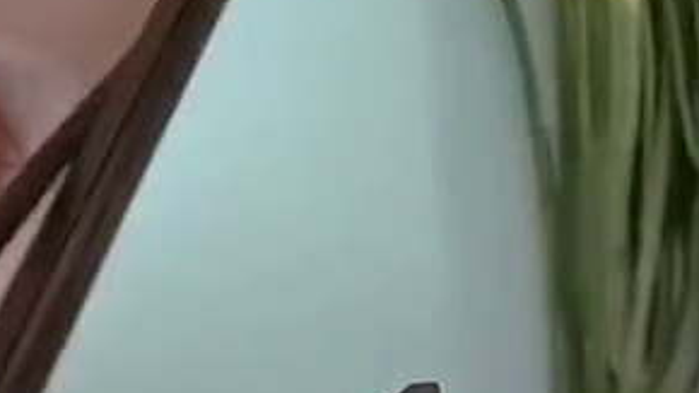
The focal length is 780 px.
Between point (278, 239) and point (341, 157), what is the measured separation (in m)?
0.021

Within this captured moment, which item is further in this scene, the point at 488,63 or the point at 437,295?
the point at 488,63

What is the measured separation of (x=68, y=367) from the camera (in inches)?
6.18

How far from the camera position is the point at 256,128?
174 millimetres

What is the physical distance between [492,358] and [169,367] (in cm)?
5.9

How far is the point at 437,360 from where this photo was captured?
0.136 meters

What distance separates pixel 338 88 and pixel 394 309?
5.4cm

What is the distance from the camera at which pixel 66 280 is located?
0.168 meters

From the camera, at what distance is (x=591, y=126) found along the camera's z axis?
0.476ft

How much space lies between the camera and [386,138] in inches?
6.44

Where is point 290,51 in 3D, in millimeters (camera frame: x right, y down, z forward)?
(-12, -31, 183)

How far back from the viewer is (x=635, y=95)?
5.57 inches

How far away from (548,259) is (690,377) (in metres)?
0.034

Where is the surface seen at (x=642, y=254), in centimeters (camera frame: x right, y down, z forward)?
(5.2, 1.0, 13.3)

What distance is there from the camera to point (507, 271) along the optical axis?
0.464ft

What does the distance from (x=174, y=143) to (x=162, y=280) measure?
33 millimetres

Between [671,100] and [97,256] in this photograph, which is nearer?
[671,100]

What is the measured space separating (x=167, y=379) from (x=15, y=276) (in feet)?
0.144

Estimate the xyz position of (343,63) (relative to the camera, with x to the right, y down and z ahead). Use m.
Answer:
(0.000, -0.028, 0.177)

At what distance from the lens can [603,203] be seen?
5.40 inches
